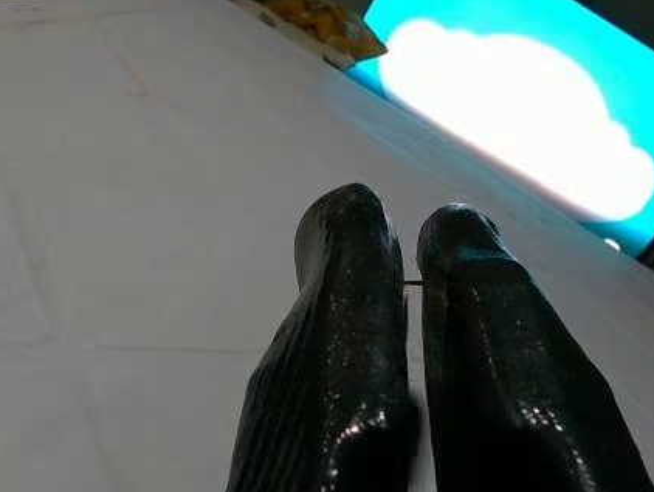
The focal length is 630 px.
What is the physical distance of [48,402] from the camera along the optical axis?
0.712ft

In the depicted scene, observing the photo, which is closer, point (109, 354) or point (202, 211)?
point (109, 354)

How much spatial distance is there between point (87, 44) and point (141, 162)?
0.177 metres

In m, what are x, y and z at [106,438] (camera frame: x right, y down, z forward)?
(-0.074, 0.064, 0.217)

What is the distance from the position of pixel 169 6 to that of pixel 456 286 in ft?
2.431

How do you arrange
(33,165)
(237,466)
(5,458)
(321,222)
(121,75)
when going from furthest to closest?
(121,75)
(33,165)
(5,458)
(321,222)
(237,466)

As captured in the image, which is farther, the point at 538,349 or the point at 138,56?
the point at 138,56

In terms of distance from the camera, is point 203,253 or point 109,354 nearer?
point 109,354

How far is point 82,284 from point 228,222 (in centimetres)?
12.1

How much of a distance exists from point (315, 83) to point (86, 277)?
53.5 cm

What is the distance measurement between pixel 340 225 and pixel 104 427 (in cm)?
16.8

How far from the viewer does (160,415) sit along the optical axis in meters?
0.237

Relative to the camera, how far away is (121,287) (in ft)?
0.941

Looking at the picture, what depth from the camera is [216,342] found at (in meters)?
0.288

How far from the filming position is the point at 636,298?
0.740 m

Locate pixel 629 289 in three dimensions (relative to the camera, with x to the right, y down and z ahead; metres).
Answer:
(0.366, 0.052, 0.754)

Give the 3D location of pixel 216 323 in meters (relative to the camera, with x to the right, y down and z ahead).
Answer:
(-0.052, 0.036, 0.299)

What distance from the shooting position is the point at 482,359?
66 mm

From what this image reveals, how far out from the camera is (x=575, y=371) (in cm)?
6.5

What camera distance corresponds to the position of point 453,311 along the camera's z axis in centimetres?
7.2

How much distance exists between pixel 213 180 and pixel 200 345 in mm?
164

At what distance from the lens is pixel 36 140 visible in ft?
1.161

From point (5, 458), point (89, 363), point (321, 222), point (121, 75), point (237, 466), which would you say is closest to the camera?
point (237, 466)
